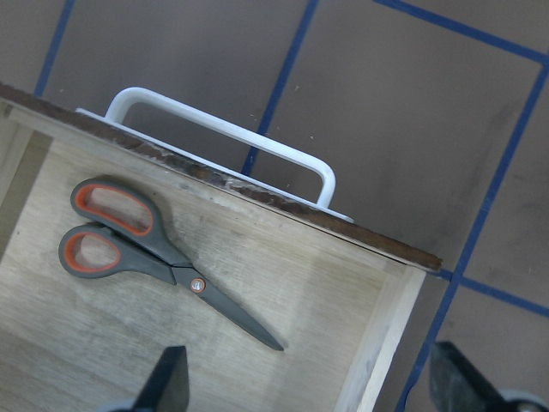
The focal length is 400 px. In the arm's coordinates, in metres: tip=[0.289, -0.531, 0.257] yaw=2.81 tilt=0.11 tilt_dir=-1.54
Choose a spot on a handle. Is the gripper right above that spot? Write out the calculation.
Handle: at (107, 202)
Where the gripper would land: (301, 283)
Gap right in the picture ~ -0.150 m
Gap up in the picture ~ 0.066 m
Picture right, in the arm's axes = (cos(yaw), sin(yaw)) = (cos(2.81), sin(2.81)) = (-0.946, 0.326)
Picture up, in the arm's axes = (-sin(yaw), cos(yaw)) = (-0.326, -0.946)
Move = gap right * picture right + gap up * picture up = -0.150 * (-0.946, 0.326) + 0.066 * (-0.326, -0.946) = (0.120, -0.111) m
New position = tip + move = (0.289, -0.531) + (0.120, -0.111) = (0.409, -0.642) m
Distance to move = sqrt(0.120**2 + (-0.111)**2) = 0.163 m
Lined up (within 0.02 m)? 0.163 >= 0.02, so no
